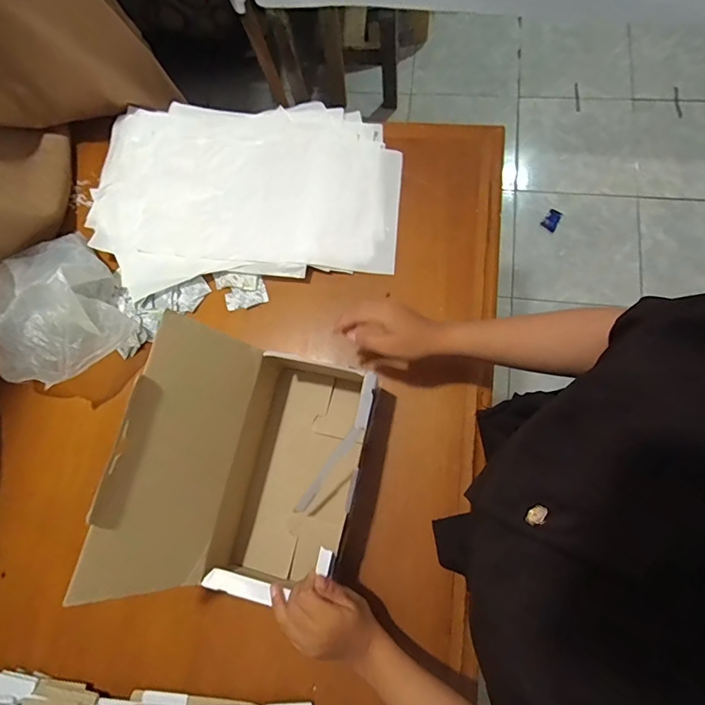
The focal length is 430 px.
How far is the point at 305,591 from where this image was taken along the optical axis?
45.1 cm

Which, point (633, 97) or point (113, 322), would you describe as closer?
point (113, 322)

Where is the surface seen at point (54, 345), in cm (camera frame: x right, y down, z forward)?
(-39.2, -1.0, 56.3)

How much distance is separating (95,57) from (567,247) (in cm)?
133.3

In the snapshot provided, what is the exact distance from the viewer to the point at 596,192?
140.6 centimetres

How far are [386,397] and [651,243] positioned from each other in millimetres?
1261

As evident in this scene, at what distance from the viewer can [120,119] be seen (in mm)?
731

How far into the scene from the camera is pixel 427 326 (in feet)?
1.602

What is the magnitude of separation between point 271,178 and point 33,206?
1.179ft

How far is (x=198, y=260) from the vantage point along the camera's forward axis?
0.656 meters

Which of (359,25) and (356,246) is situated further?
(359,25)

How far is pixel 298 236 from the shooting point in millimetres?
664

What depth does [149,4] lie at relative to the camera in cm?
143.4

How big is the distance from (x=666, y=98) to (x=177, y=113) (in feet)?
5.036

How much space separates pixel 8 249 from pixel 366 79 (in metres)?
1.331

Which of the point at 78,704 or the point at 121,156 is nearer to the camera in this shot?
the point at 78,704

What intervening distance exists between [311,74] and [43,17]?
3.864 feet

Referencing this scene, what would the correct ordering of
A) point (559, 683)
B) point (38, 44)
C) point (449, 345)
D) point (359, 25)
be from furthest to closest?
point (359, 25) → point (38, 44) → point (449, 345) → point (559, 683)

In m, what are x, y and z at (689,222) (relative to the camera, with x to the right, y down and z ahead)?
(1.064, -0.411, 1.350)

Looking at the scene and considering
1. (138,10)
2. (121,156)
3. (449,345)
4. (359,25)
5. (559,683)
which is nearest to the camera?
(559,683)

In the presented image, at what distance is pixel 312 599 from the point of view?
1.468ft

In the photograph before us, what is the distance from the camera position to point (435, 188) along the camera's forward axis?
2.260 ft

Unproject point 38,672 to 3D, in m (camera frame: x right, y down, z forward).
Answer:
(-0.411, 0.419, 0.561)
